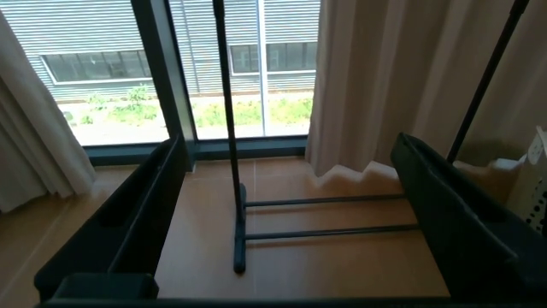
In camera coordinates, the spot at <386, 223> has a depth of 1.094 m.
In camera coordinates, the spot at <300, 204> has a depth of 1.206 m.
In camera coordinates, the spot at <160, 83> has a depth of 1.111 m.
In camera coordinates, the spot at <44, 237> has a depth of 1.088 m.
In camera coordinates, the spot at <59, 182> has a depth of 1.183 m.
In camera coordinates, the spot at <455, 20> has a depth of 1.029 m.
